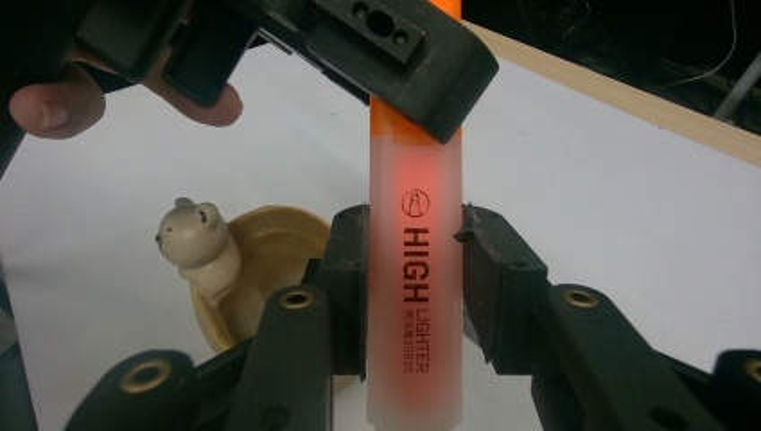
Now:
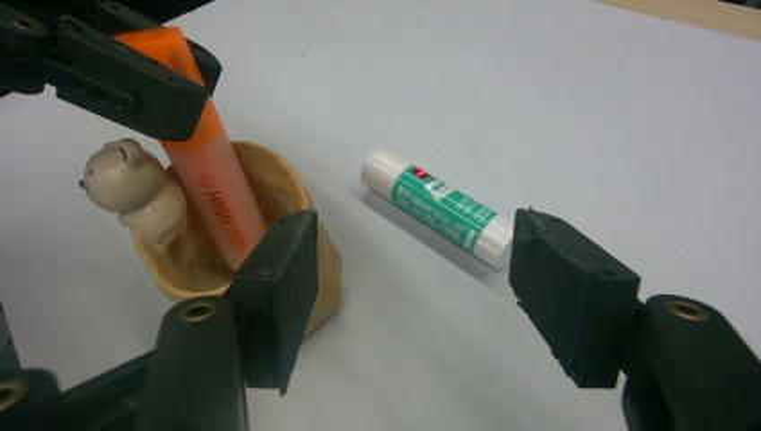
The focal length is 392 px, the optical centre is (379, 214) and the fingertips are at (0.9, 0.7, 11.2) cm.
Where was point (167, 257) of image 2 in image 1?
[218, 312]
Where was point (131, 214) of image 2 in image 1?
[194, 269]
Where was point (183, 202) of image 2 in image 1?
[240, 263]
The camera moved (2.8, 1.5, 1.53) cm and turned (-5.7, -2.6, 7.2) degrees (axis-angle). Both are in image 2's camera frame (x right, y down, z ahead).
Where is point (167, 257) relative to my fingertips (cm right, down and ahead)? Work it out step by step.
Same point in image 1: (218, 312)
Lens distortion: small
With the camera's turn undone = (218, 312) rotated by (5.7, 2.6, -7.2) degrees = (252, 288)
Disparity in x = 252 - 167 = 85 px
Pixels from centre = 252 - 379 = -127 px
Depth = (focal length * move right - pixels from centre * move ahead) / disparity = (392 * 2.8 - (-127) * 1.53) / 85 = (1097.6 - (-194.31)) / 85 = 1291.91 / 85 = 15.2 cm
Right of the camera = (x - centre x) * depth / focal length = (167 - 379) * 15.2 / 392 = -8.2 cm
Down from the camera = (y - centre y) * depth / focal length = (257 - 214) * 15.2 / 392 = 1.7 cm
Offset = (right, down, depth) - fingertips = (-8.2, 1.7, 15.2) - (0.9, 0.7, 11.2) = (-9.1, 1.0, 4.0) cm
Would closing now pinch that exact spot? no
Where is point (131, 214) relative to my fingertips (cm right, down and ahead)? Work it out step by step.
Same point in image 1: (194, 269)
Lens distortion: small
With the camera's turn undone = (194, 269) rotated by (5.7, 2.6, -7.2) degrees = (223, 250)
Disparity in x = 223 - 131 = 92 px
Pixels from centre = 223 - 379 = -156 px
Depth = (focal length * move right - pixels from centre * move ahead) / disparity = (392 * 2.8 - (-156) * 1.53) / 92 = (1097.6 - (-238.68)) / 92 = 1336.28 / 92 = 14.5 cm
Right of the camera = (x - centre x) * depth / focal length = (131 - 379) * 14.5 / 392 = -9.2 cm
Down from the camera = (y - centre y) * depth / focal length = (214 - 214) * 14.5 / 392 = 0.0 cm
Offset = (right, down, depth) - fingertips = (-9.2, 0.0, 14.5) - (0.9, 0.7, 11.2) = (-10.1, -0.7, 3.3) cm
Would closing now pinch that exact spot? no
